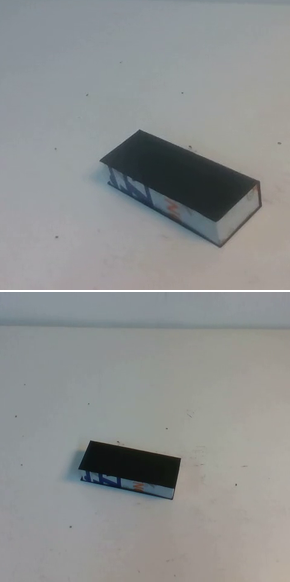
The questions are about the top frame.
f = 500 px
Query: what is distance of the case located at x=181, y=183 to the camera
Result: 50.9 cm.
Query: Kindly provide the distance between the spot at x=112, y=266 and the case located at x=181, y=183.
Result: 10.8 cm.
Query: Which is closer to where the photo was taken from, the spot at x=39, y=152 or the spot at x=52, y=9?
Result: The spot at x=39, y=152.
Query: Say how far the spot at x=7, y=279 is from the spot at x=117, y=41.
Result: 49.8 cm.
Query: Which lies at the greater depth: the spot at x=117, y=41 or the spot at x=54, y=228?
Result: The spot at x=117, y=41.
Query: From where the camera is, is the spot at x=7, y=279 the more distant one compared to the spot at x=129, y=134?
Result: No.
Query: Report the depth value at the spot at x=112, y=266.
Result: 49.1 cm.
